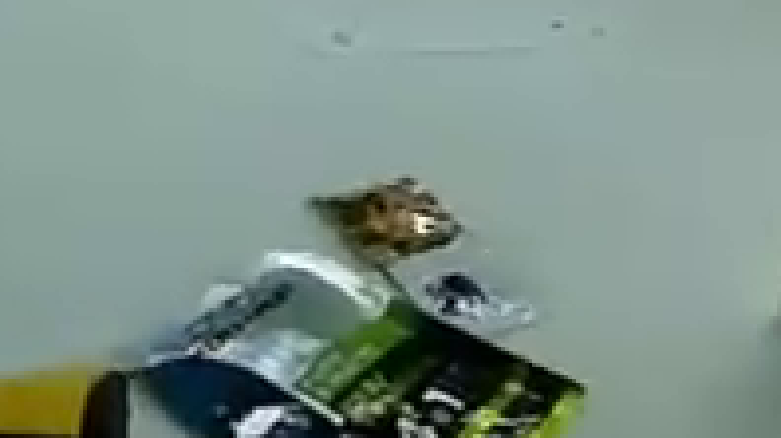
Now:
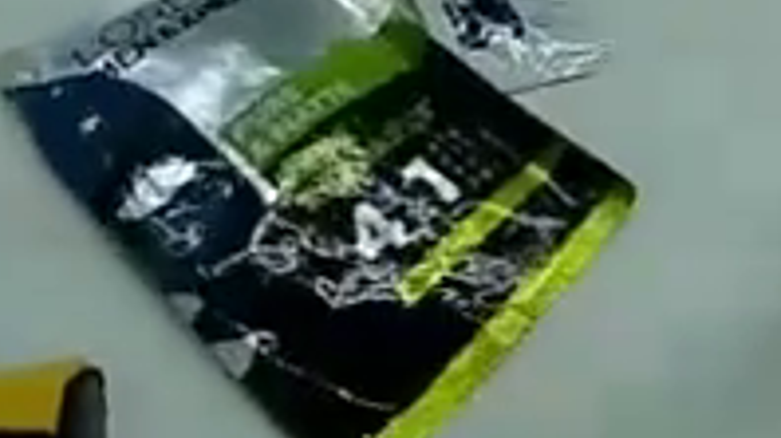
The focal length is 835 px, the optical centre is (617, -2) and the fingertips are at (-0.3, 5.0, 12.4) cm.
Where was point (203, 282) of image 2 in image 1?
out of view
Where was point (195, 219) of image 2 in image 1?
out of view
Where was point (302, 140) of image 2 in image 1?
[351, 384]
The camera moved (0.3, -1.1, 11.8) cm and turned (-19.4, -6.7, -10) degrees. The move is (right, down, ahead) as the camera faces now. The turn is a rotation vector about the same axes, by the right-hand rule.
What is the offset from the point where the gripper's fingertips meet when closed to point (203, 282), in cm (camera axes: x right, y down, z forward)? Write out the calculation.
In image 1: out of view, so can't triangulate
Depth ≈ 17.6 cm
Right of the camera ≈ -10.0 cm
Down from the camera ≈ 6.9 cm
Offset = (right, down, depth) - fingertips = (-10.0, 6.9, 17.6) - (-0.3, 5.0, 12.4) = (-9.7, 1.9, 5.2) cm
Would the fingertips close on that exact spot? no
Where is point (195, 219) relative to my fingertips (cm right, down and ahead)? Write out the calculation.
In image 1: out of view, so can't triangulate
Depth ≈ 18.6 cm
Right of the camera ≈ -10.6 cm
Down from the camera ≈ 5.6 cm
Offset = (right, down, depth) - fingertips = (-10.6, 5.6, 18.6) - (-0.3, 5.0, 12.4) = (-10.3, 0.6, 6.2) cm
Would the fingertips close on that exact spot? no
